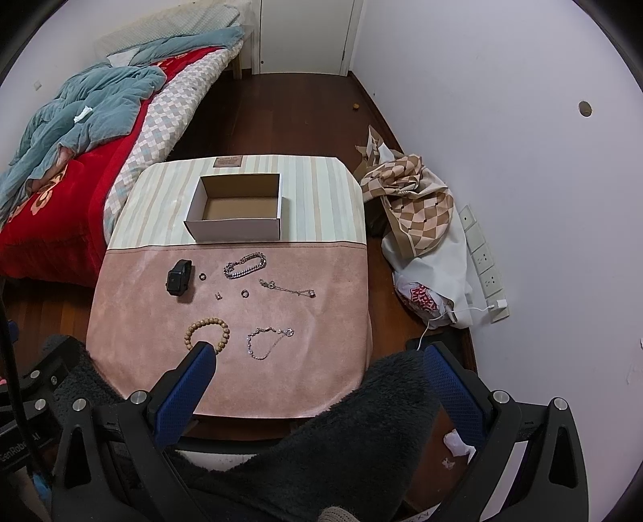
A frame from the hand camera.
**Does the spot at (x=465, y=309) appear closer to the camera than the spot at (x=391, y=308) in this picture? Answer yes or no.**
yes

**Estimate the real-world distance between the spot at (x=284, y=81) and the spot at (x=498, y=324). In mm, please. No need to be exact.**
2361 mm

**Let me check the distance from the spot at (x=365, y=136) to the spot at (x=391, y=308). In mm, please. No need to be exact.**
1139 mm

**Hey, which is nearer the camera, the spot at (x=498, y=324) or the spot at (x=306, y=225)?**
the spot at (x=306, y=225)

